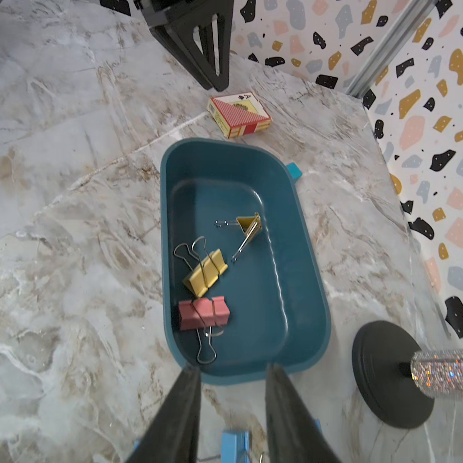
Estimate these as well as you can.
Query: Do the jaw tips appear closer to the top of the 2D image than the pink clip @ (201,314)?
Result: No.
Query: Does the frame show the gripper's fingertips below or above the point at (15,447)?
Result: Above.
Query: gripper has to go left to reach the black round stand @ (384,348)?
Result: No.
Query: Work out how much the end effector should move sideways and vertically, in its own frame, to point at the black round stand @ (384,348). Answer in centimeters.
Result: 18.6 cm right, 18.0 cm down.
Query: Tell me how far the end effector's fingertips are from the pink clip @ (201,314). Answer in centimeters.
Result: 17.6 cm.
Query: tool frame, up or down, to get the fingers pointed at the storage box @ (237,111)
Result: Up.
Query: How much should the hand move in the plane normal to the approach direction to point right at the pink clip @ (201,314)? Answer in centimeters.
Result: 3.4 cm left, 10.2 cm down.
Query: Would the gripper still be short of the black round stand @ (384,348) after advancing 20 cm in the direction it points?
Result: No.
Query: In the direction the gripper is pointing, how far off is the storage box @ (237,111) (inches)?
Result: 15.8 in.
